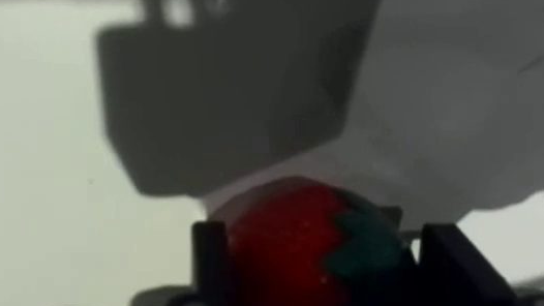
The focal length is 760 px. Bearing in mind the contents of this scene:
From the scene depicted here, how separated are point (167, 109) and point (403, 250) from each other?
0.06 metres

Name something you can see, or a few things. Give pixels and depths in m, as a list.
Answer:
- red strawberry (285, 286): 0.153 m

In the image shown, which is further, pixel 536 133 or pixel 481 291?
pixel 536 133

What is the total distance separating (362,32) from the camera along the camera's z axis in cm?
16.6

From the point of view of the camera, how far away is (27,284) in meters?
0.20

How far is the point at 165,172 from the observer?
0.18m

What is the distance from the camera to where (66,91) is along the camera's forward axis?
168mm

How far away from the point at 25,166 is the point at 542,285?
0.14 m

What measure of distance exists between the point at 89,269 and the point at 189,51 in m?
0.07

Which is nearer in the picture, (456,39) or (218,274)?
(218,274)

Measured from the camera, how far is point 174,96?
0.560 ft

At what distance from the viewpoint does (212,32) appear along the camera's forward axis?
16.3cm

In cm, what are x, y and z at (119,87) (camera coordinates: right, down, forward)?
(-3.4, -1.5, 16.8)

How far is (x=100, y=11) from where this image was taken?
15.9 centimetres

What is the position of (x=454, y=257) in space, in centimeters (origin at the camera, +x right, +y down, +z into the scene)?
(3.5, 2.1, 15.3)

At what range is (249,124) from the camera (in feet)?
0.58

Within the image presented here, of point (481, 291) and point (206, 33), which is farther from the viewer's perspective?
point (206, 33)

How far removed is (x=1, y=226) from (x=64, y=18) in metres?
0.06
